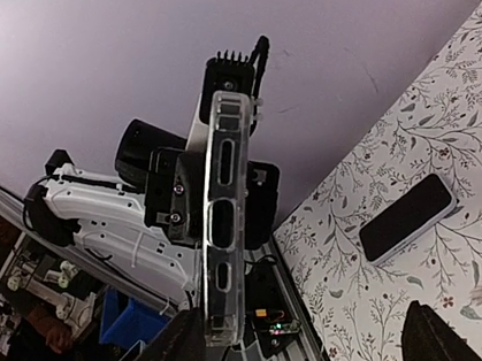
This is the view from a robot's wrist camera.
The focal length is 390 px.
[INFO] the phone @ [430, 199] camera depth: 50.4 centimetres
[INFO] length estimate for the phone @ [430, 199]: 14.6 centimetres
